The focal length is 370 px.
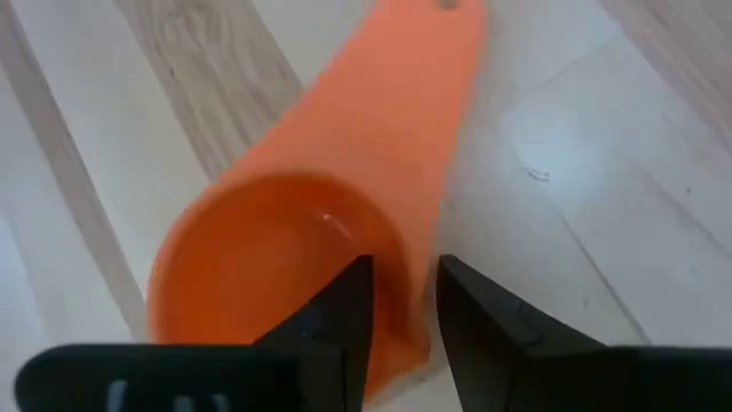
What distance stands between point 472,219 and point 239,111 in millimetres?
81

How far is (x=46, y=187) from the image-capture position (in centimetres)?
13.9

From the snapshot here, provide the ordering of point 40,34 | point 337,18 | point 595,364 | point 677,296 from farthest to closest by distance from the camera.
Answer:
point 40,34
point 337,18
point 677,296
point 595,364

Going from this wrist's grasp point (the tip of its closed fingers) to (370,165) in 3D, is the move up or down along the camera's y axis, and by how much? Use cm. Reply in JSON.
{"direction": "up", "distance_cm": 3.0}

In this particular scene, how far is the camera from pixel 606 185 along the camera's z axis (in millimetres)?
94

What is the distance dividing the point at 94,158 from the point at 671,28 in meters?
0.184

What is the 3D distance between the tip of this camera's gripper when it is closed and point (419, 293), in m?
0.009

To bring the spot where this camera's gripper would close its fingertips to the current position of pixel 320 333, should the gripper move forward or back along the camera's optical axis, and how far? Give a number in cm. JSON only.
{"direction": "back", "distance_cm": 4.7}

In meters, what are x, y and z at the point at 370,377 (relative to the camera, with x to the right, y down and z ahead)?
(0.000, 0.047, 0.103)

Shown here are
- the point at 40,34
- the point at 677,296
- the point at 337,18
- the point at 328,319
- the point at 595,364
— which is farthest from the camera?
the point at 40,34

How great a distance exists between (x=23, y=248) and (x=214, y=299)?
97mm

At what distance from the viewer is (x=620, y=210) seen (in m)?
0.093

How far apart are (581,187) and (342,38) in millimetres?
81

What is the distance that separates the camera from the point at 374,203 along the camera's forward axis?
0.328ft

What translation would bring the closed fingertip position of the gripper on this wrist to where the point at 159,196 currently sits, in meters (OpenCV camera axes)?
(-0.082, -0.022, 0.017)

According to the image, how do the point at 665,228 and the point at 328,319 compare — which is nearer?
the point at 328,319

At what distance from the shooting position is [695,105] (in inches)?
3.55

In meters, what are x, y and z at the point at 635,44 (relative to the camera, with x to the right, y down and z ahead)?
(0.068, -0.042, 0.094)

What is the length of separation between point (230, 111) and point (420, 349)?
0.094 meters

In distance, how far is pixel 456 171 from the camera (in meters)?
0.103

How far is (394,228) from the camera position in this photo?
0.101m

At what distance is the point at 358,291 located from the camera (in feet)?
0.263

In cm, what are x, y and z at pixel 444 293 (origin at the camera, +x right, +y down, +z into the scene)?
(1.8, 2.1, 9.2)

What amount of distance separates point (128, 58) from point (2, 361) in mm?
121

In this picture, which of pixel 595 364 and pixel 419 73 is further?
pixel 419 73

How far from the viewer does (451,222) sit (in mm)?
102

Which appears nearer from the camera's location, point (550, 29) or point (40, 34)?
point (550, 29)
